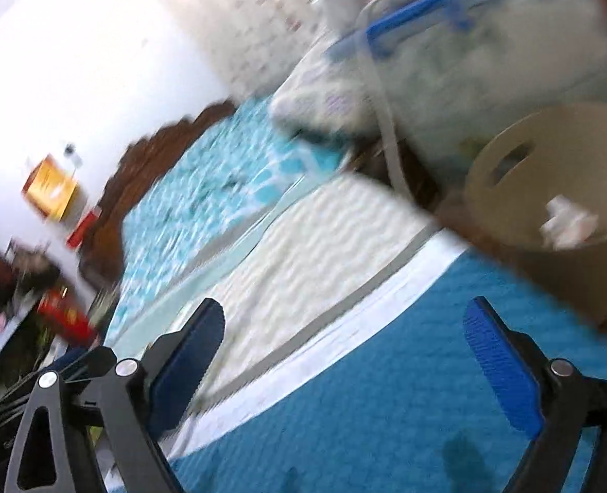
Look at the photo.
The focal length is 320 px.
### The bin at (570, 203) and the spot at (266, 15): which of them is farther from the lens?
The spot at (266, 15).

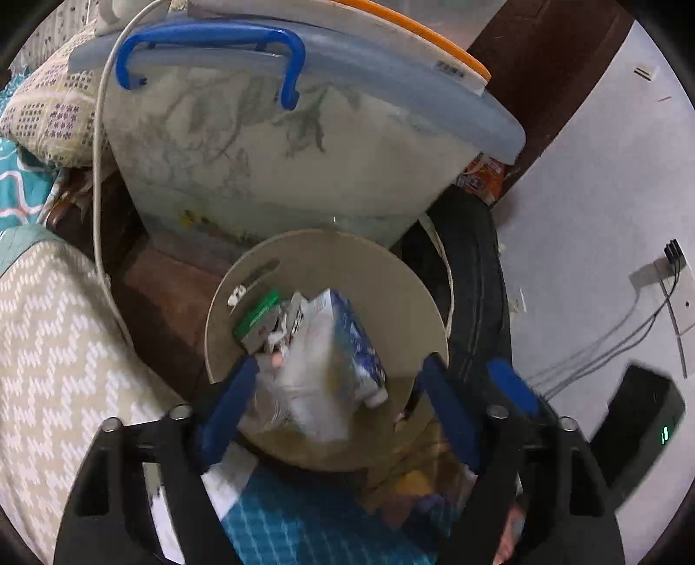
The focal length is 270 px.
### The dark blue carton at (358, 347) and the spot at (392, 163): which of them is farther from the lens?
The dark blue carton at (358, 347).

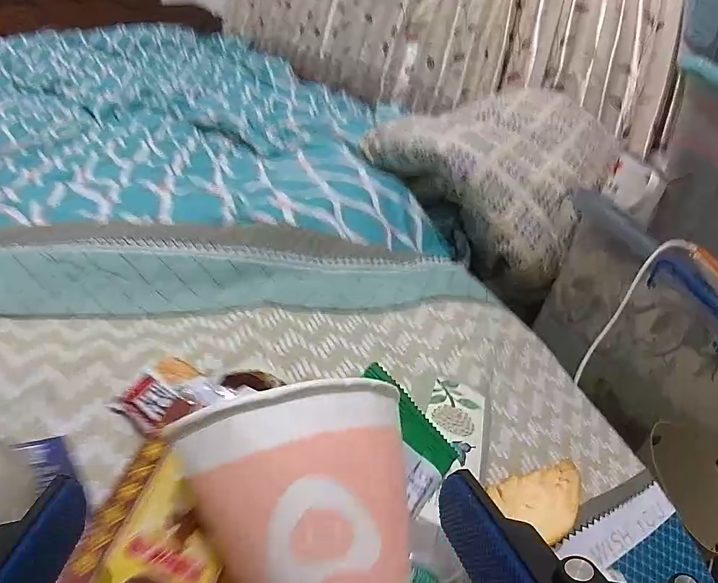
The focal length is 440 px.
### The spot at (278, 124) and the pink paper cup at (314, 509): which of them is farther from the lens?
The spot at (278, 124).

